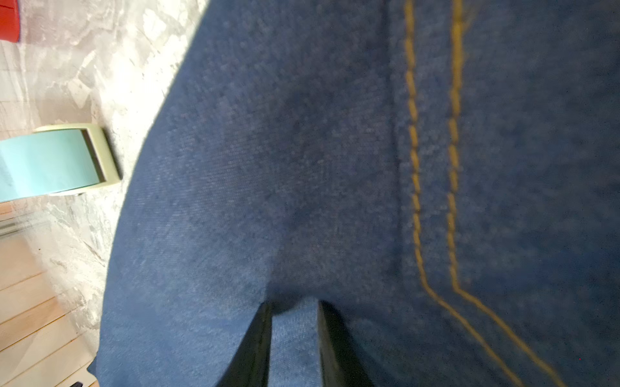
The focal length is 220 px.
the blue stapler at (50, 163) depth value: 13 cm.
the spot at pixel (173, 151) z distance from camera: 10 cm.
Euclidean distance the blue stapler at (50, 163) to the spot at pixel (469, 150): 20 cm.
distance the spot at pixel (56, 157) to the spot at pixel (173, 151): 10 cm.
